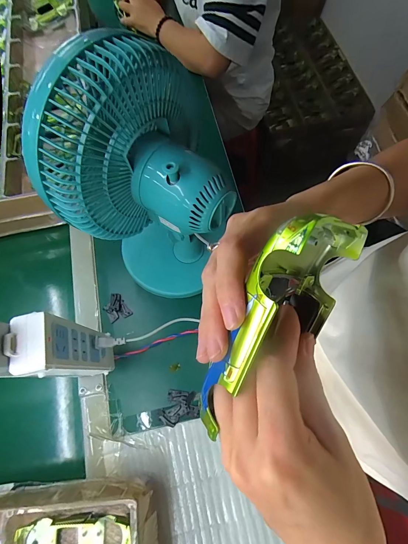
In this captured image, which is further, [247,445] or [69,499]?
[69,499]

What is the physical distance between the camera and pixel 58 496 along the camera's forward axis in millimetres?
333

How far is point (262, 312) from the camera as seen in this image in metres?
0.126

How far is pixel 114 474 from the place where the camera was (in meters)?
0.413

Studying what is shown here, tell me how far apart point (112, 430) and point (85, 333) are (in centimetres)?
18.5

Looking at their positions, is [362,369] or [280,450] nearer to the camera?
[280,450]

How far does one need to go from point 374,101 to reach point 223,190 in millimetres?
1306

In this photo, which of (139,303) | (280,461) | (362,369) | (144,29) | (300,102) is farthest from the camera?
(300,102)

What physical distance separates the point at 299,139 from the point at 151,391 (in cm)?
118.8

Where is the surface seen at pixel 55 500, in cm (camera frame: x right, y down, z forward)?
(-17.2, 26.4, 32.8)

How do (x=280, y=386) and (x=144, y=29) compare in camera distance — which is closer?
(x=280, y=386)

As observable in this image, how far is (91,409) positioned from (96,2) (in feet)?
4.455

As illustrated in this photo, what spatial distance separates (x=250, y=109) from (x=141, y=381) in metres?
0.870

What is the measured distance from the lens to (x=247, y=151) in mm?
1138

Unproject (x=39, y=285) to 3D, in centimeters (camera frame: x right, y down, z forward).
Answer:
(-32.4, 2.7, 55.8)

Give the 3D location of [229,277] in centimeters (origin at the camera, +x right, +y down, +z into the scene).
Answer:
(1.2, 0.3, 13.5)

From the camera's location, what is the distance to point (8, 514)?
321 millimetres

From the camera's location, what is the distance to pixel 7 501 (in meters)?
0.339

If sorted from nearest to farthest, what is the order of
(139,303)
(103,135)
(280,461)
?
(280,461)
(103,135)
(139,303)

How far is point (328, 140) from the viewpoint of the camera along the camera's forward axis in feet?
4.094

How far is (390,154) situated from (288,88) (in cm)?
128.9

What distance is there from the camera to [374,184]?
24.2cm

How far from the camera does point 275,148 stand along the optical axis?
119.3 cm
